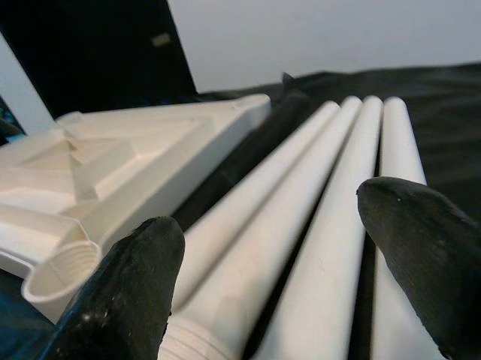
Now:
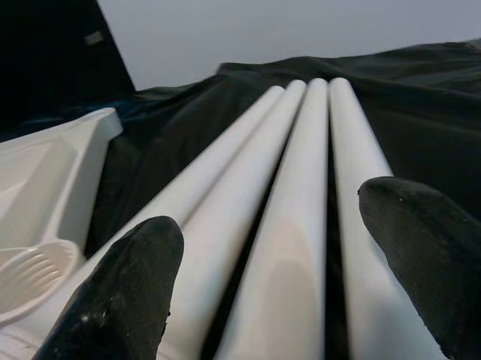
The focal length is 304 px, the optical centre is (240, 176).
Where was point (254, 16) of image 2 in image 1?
[321, 25]
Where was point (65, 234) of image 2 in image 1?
hidden
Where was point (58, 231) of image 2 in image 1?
hidden
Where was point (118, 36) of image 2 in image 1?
[185, 39]
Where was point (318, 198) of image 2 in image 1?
hidden
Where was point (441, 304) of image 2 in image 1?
on the gripper
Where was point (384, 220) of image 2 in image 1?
on the gripper
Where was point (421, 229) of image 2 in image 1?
on the gripper
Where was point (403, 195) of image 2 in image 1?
on the gripper
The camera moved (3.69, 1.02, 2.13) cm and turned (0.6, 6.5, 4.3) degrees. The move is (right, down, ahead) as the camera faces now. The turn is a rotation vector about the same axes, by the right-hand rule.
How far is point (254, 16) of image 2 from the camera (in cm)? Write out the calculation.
Match in image 1: (321, 25)
Lens distortion: small
With the camera's turn undone = (321, 25) rotated by (-0.6, -6.5, -4.3) degrees = (274, 28)
Shift in x = 274 - 254 = 20 px
Pixels from centre = 274 - 240 = 34 px
Depth = (focal length * move right - pixels from centre * move ahead) / shift = (304 * 3.69 - 34 * 2.13) / 20 = (1121.76 - 72.42) / 20 = 1049.34 / 20 = 52.5 cm
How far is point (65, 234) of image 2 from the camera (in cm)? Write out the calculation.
Match in image 1: hidden, so can't triangulate
Estimated depth ~ 22.4 cm
